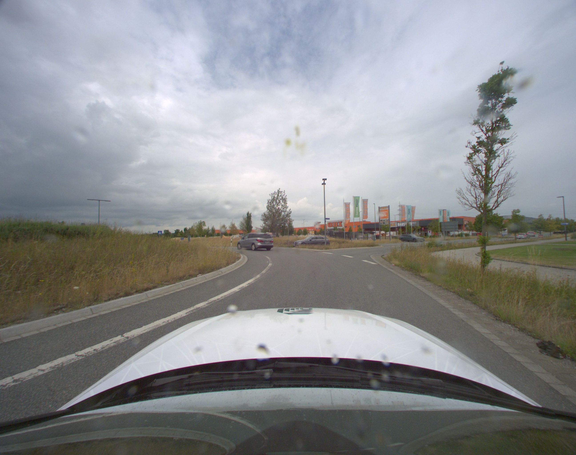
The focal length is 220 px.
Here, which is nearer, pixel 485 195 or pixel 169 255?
pixel 485 195

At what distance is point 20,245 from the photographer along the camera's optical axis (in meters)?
7.34

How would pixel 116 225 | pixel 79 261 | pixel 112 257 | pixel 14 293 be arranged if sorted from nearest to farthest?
pixel 14 293 → pixel 79 261 → pixel 112 257 → pixel 116 225

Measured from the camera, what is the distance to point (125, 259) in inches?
318

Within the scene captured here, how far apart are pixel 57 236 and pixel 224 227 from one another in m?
61.5

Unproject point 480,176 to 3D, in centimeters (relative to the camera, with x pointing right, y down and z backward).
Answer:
(538, -140, -615)

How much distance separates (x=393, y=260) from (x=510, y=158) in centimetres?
588

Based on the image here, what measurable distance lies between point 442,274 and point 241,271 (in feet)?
22.8

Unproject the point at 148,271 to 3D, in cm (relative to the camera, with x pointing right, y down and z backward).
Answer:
(-418, 131, -626)

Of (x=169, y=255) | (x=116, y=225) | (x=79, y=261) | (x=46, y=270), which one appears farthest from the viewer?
(x=116, y=225)

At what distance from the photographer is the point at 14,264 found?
19.3 feet

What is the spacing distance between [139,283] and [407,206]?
221 feet

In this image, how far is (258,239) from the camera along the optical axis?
61.2 feet

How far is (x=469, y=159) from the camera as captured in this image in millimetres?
6432

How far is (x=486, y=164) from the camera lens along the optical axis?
20.4 feet

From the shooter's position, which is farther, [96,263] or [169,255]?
[169,255]

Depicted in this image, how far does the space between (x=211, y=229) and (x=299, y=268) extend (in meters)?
76.2

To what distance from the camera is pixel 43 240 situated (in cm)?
865

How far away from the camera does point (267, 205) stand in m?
45.8

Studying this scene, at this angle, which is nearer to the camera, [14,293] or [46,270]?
[14,293]

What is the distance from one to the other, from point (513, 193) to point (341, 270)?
559 cm

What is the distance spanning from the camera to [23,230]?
326 inches

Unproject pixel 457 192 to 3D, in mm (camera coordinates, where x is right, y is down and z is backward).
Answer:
(4934, -1008, -6434)
